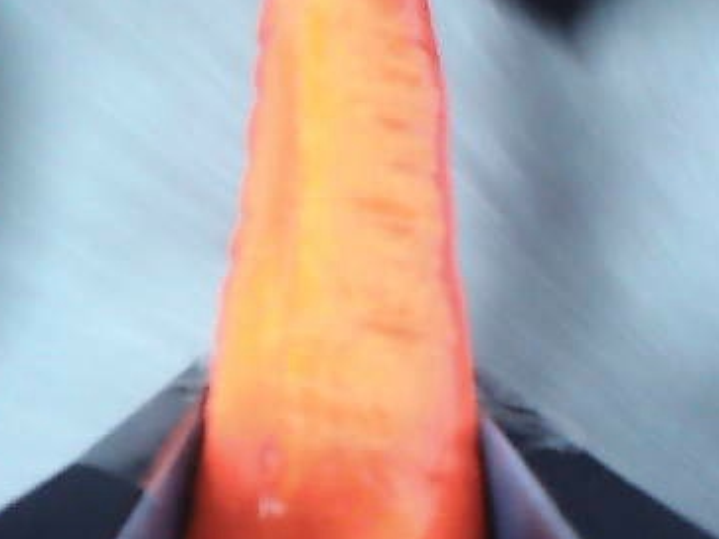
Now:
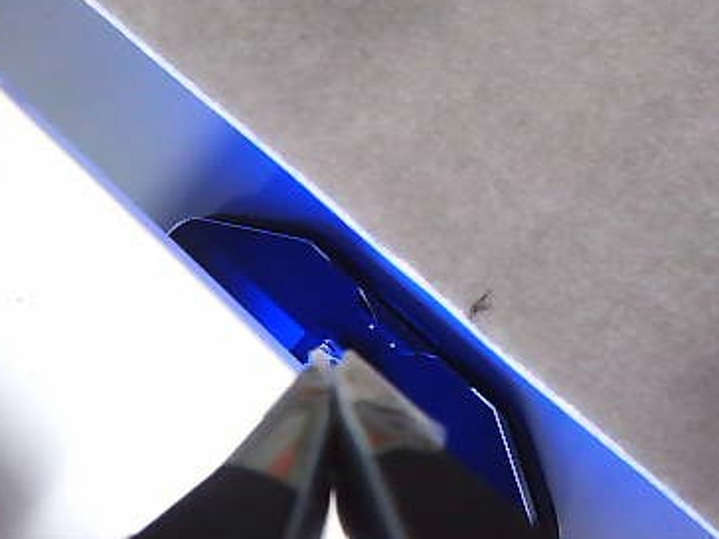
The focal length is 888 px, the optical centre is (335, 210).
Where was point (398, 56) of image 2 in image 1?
out of view
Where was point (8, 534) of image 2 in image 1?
out of view
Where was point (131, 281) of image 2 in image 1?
out of view
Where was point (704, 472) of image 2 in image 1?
out of view
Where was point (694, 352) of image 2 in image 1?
out of view
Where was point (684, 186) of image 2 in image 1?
out of view
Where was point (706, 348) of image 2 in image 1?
out of view
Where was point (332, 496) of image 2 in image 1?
on the gripper
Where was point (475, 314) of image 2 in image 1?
out of view
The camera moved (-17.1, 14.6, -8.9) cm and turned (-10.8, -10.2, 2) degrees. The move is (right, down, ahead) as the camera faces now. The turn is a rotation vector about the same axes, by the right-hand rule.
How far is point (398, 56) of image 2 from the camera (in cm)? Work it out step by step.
In image 1: out of view, so can't triangulate
Depth ≈ 32.4 cm
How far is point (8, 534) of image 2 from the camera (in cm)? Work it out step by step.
In image 1: out of view, so can't triangulate
Depth ≈ 33.2 cm
